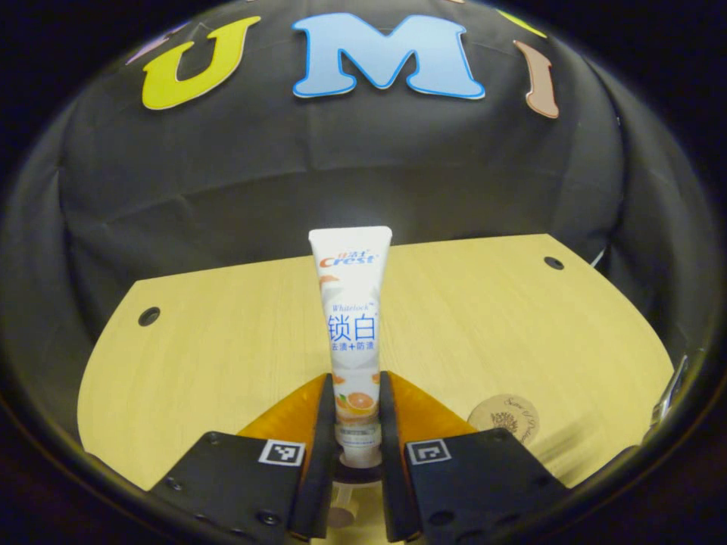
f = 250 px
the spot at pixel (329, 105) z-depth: 40.2 cm
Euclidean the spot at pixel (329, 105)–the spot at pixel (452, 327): 55.5 cm
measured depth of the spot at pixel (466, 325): 34.7 cm
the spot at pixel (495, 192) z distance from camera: 54.0 cm
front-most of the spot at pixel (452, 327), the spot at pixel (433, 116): The spot at pixel (452, 327)
